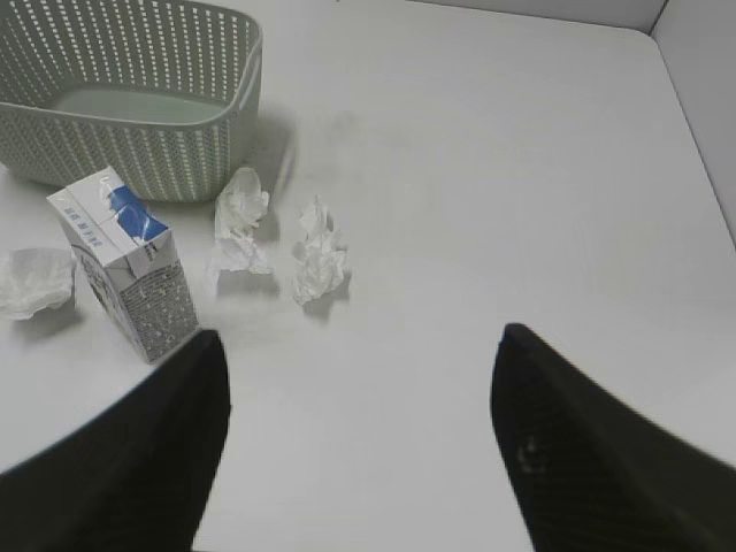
depth to the basket at (x=216, y=156)	389 mm
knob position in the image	No knob in view
distant one of point (x=236, y=48), point (x=345, y=439)	Point (x=236, y=48)
